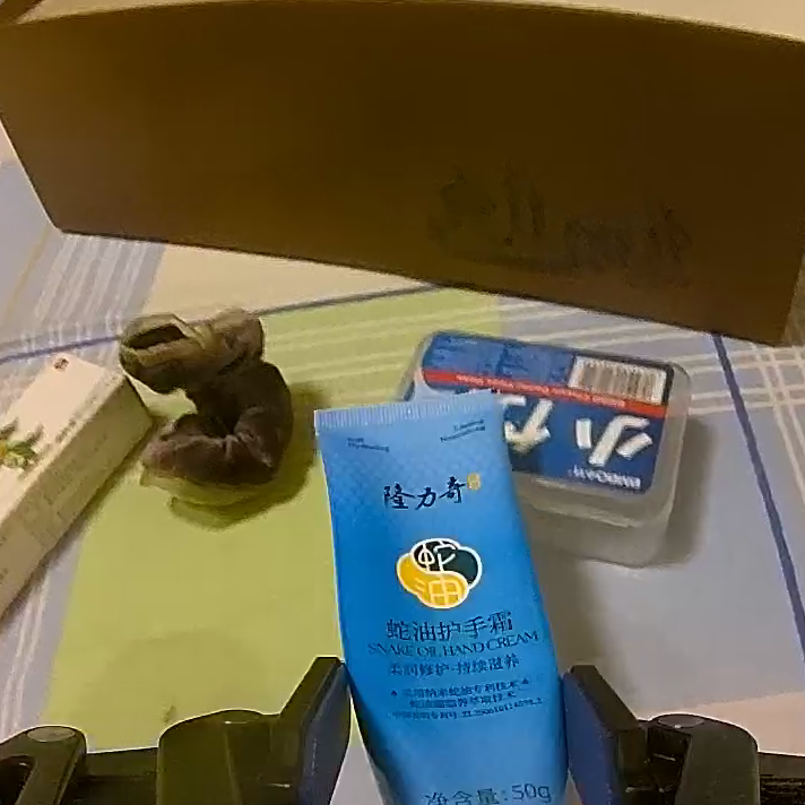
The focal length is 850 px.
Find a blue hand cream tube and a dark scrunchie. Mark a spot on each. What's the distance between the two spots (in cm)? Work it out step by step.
Blue hand cream tube: at (446, 581), depth ≈ 13.2 cm
Dark scrunchie: at (222, 409), depth ≈ 28.3 cm
Gap across the image ≈ 8.9 cm
Depth gap = 28.3 - 13.2 = 15.1 cm
Distance = √(gap across the image² + depth gap²) = √(8.9² + 15.1²) = 17.5 cm
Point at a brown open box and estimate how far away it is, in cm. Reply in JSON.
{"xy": [412, 149], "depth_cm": 28.4}
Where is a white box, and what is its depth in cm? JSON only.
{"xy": [5, 513], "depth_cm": 26.1}
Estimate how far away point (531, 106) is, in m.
0.252
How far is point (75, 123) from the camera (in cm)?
32.8
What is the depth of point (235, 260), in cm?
36.4
